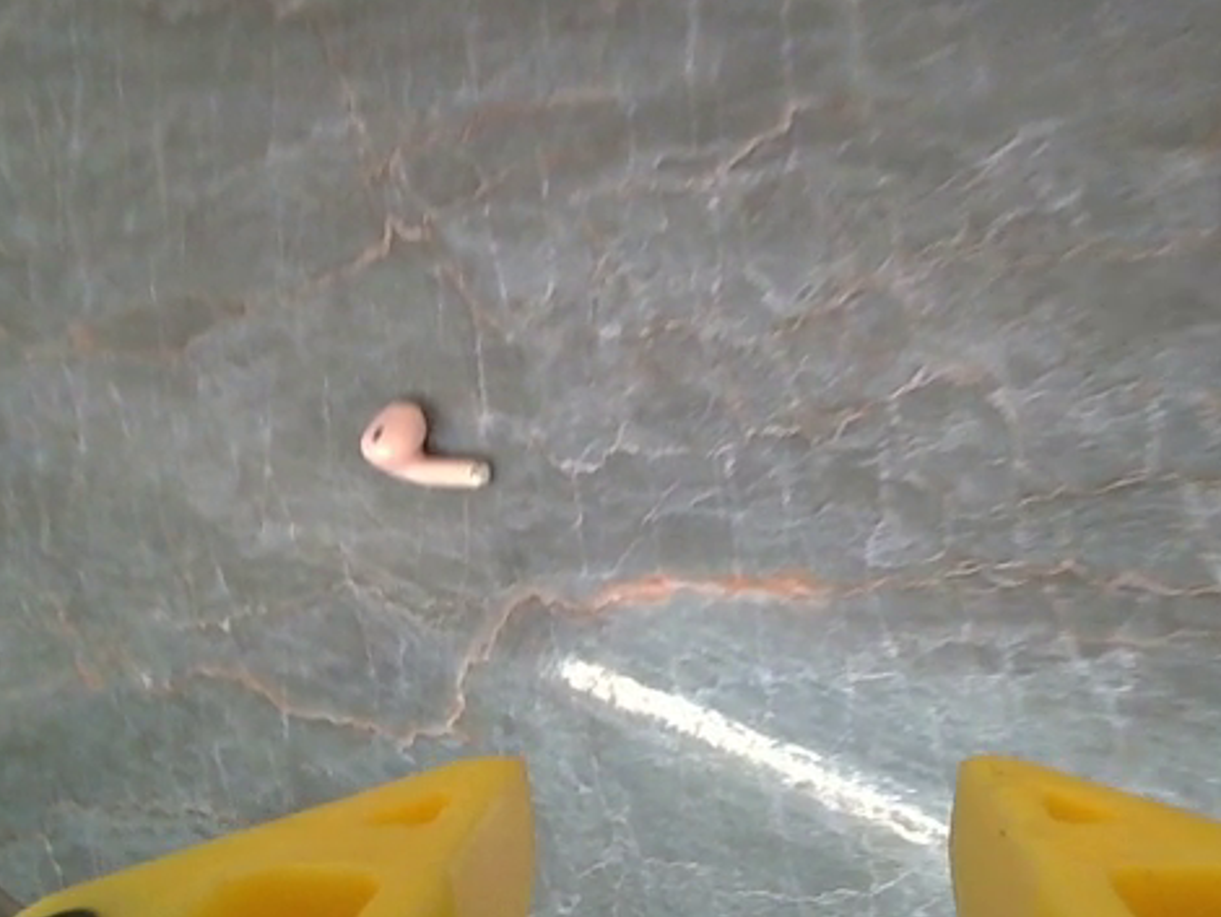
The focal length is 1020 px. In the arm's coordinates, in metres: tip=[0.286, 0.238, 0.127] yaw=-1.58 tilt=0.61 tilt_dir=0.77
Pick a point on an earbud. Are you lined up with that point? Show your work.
Earbud: at (396, 440)
Going straight down, the gripper lands at: (995, 590)
Offset right in the image ≈ -0.138 m
Offset up in the image ≈ 0.026 m
Image right, in the arm's axes = (cos(yaw), sin(yaw)) = (cos(-1.58), sin(-1.58)) = (-0.009, -1.000)
Image up, in the arm's axes = (-sin(yaw), cos(yaw)) = (1.000, -0.009)
Move = offset right × image right + offset up × image up = -0.138 × (-0.009, -1.000) + 0.026 × (1.000, -0.009) = (0.027, 0.138) m
New position = tip + move = (0.286, 0.238) + (0.027, 0.138) = (0.313, 0.376) m
Distance to move = √(0.027² + 0.138²) = 0.141 m
Lined up (within 0.02 m)? 0.141 ≥ 0.02, so no
